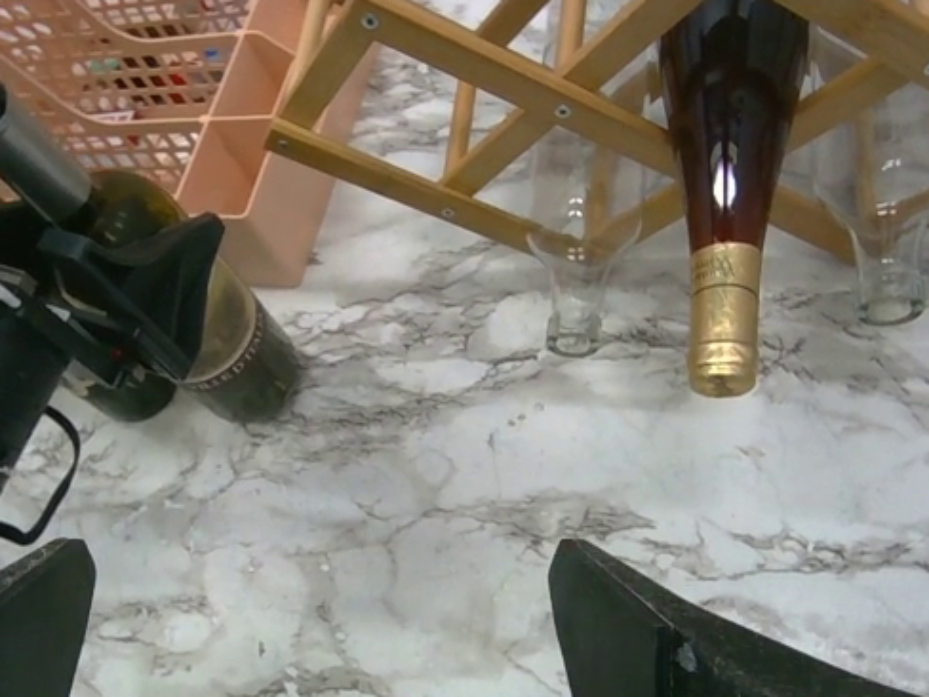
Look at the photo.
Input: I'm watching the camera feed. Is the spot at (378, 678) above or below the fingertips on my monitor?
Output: below
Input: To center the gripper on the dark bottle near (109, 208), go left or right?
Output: left
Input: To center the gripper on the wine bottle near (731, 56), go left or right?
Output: right
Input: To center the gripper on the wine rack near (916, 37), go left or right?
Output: right
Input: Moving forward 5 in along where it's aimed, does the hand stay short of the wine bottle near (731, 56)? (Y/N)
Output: Y
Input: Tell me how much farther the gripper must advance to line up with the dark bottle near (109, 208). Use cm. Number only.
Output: 24.3
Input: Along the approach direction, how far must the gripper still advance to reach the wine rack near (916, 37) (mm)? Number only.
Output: 261
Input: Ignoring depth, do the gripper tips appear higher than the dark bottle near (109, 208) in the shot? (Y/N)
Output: N
